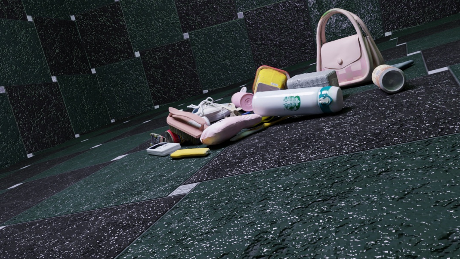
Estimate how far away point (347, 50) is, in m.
1.133
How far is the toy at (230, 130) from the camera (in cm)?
99.5
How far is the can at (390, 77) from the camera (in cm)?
94.0
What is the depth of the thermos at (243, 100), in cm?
146.1
